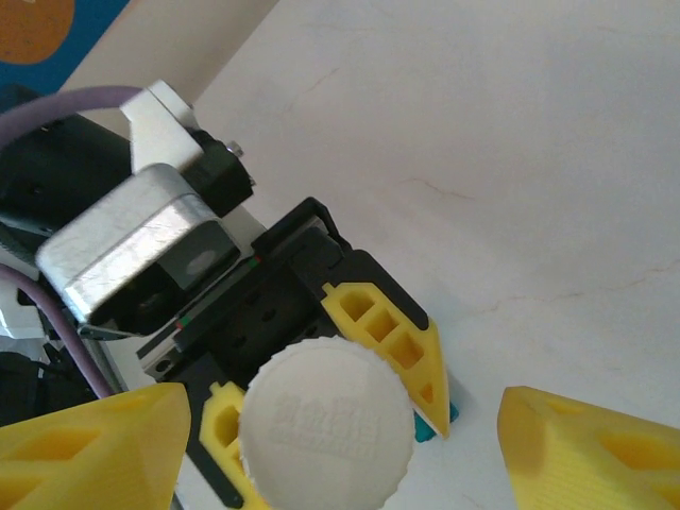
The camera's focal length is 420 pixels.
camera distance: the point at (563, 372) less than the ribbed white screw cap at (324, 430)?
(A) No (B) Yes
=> (A)
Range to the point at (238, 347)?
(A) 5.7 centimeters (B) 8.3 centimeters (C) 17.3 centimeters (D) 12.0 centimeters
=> (C)
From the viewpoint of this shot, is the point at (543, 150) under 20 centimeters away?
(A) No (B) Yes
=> (A)
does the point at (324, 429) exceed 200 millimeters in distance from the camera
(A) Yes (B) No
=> (B)
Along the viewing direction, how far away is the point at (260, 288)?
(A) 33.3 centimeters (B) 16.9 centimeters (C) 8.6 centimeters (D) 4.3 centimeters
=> (B)
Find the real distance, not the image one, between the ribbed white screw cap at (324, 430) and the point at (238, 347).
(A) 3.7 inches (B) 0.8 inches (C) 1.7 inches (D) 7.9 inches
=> (A)
